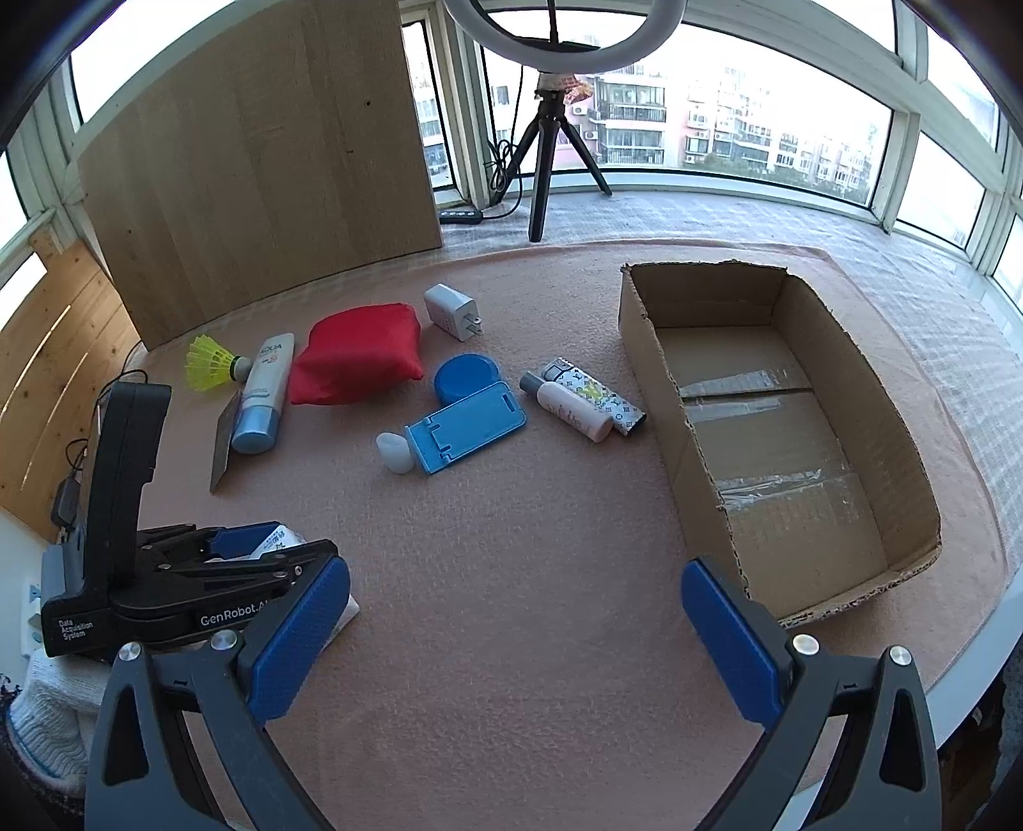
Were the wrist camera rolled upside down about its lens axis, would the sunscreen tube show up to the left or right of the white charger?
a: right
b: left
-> a: right
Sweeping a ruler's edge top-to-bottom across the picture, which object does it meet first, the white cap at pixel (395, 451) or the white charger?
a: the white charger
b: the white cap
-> a: the white charger
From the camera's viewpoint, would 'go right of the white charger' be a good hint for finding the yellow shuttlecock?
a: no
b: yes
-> a: no
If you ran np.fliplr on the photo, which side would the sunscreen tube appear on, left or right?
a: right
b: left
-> a: right
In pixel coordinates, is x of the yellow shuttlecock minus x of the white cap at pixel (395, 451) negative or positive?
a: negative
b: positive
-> a: negative
